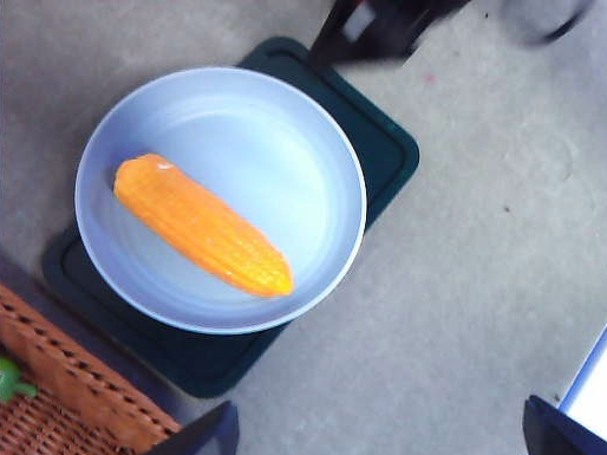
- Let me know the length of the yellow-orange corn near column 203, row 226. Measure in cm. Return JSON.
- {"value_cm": 14.3}
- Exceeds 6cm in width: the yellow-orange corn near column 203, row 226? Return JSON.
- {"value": false}
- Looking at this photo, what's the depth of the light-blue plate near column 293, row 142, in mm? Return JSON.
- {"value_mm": 439}
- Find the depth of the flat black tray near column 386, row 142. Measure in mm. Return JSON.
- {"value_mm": 457}
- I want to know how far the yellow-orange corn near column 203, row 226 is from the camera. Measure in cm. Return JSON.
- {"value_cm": 36.8}
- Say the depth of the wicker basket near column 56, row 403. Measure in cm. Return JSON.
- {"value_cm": 35.8}
